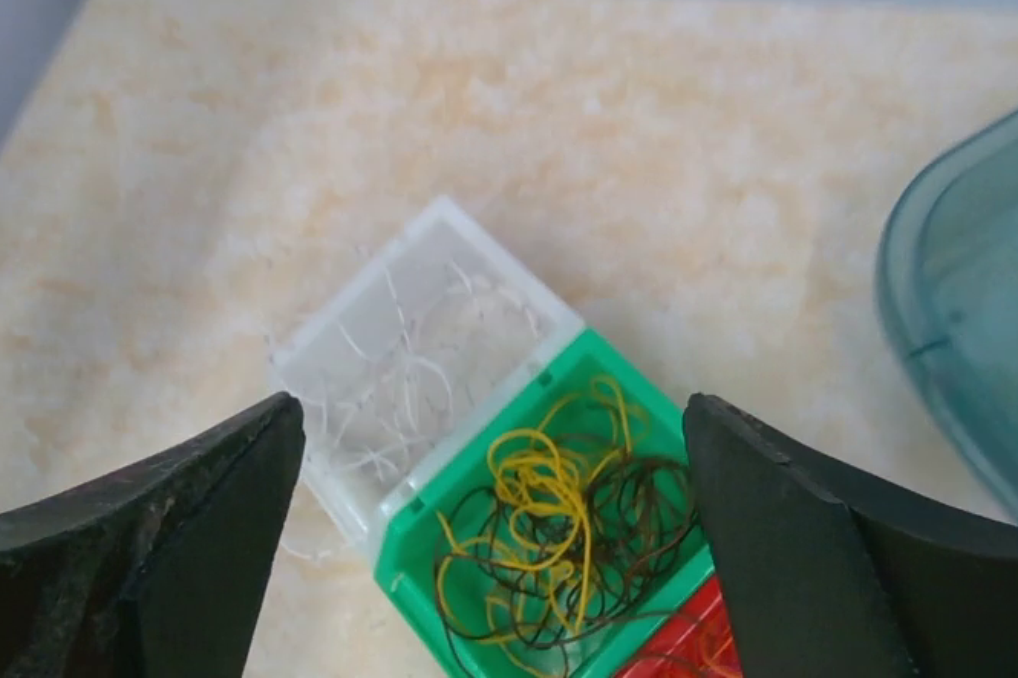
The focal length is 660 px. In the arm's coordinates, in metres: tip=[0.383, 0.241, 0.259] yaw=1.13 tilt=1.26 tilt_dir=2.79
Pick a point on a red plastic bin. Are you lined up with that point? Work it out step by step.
Red plastic bin: pixel (688, 651)
Where the gripper would land, going straight down: (604, 505)
Error right in the picture ≈ 0.037 m
Error up in the picture ≈ -0.066 m
Picture right, in the arm's axes = (cos(yaw), sin(yaw)) = (cos(1.13), sin(1.13)) = (0.427, 0.904)
Picture up, in the arm's axes = (-sin(yaw), cos(yaw)) = (-0.904, 0.427)
Move = error right × picture right + error up × picture up = 0.037 × (0.427, 0.904) + (-0.066) × (-0.904, 0.427) = (0.075, 0.005) m
Target = tip + move = (0.383, 0.241) + (0.075, 0.005) = (0.458, 0.246) m
Distance to move = √(0.075² + 0.005²) = 0.075 m
Lined up (within 0.02 m)? 0.075 ≥ 0.02, so no
